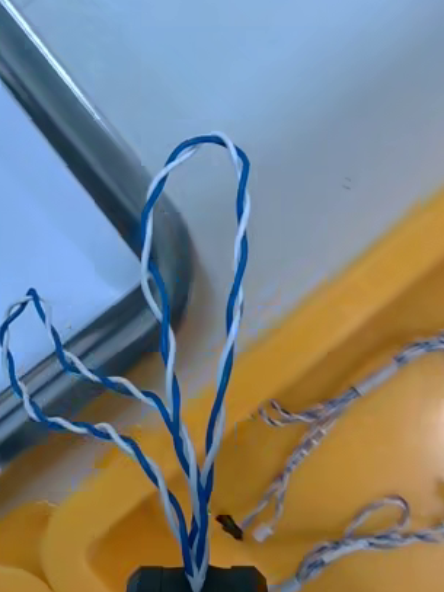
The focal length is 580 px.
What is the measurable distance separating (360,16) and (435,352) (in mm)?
146

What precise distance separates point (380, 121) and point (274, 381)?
0.129 meters

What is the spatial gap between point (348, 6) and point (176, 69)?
0.249 ft

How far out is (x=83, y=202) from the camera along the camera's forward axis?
0.786 ft

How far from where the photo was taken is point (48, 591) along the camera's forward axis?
190 mm

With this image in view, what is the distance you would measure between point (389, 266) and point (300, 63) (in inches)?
4.23

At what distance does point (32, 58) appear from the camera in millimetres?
225

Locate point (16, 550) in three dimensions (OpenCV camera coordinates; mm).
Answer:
(-91, 113, 249)

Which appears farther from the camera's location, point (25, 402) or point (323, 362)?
point (323, 362)

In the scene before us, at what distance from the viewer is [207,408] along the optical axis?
185mm

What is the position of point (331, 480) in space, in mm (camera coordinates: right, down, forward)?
(49, 83, 258)

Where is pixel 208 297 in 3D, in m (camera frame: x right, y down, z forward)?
(-0.006, 0.001, 0.251)

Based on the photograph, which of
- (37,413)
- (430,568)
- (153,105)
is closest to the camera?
(37,413)

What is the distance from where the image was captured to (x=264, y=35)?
0.791 feet

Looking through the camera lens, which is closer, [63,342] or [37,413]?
[37,413]

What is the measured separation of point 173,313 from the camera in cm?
21.7

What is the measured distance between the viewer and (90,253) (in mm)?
242

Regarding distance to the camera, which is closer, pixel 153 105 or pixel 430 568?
pixel 153 105

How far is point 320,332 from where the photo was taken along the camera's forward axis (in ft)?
0.610

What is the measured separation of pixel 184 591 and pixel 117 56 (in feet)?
0.689

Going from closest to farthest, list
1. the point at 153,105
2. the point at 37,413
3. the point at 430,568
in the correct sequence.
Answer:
the point at 37,413
the point at 153,105
the point at 430,568

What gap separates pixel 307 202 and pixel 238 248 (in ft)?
0.117

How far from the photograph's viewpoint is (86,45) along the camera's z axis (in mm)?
237
